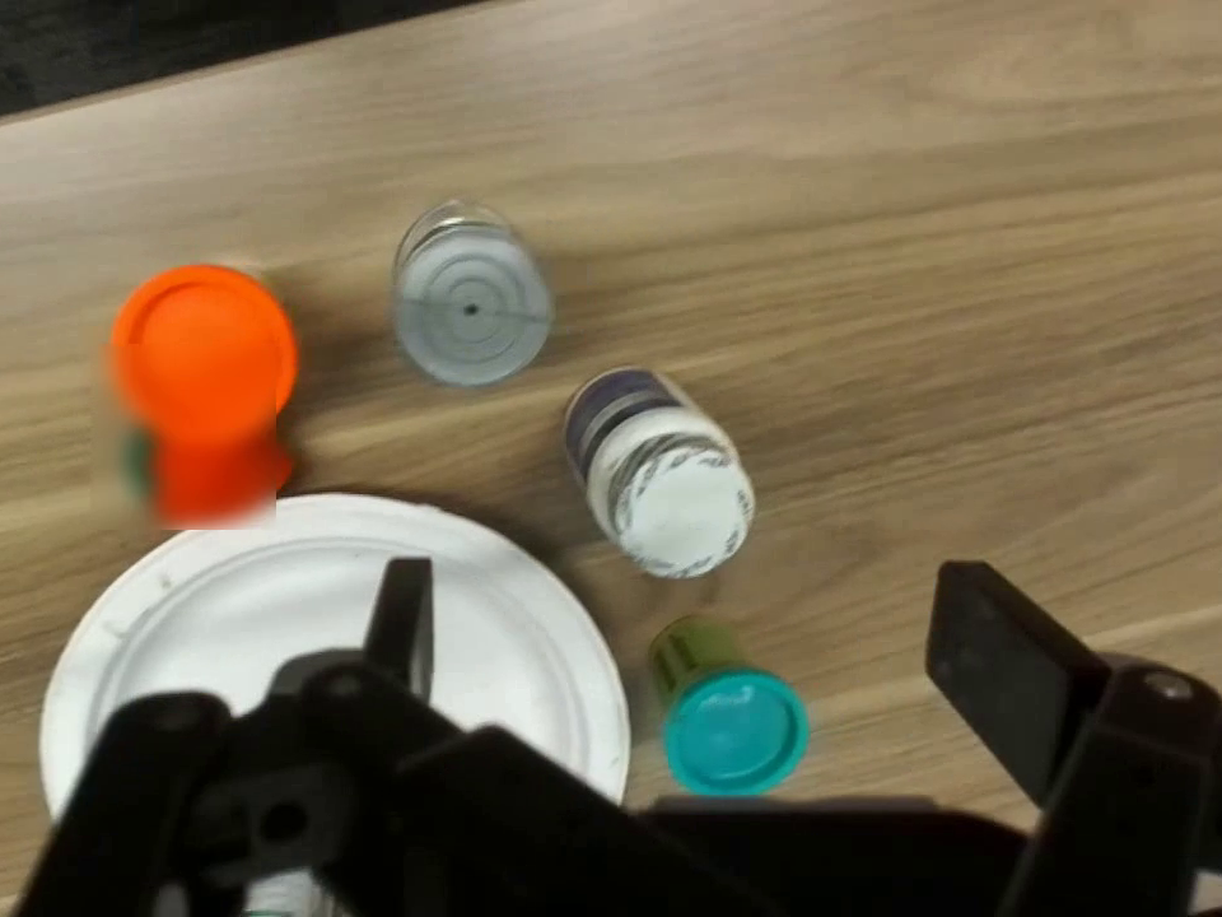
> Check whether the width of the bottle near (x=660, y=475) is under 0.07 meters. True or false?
true
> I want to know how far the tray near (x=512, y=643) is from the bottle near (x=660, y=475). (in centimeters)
12.9 centimeters
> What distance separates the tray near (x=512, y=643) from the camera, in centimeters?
36.0 centimeters
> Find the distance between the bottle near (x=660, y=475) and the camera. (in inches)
10.1 inches
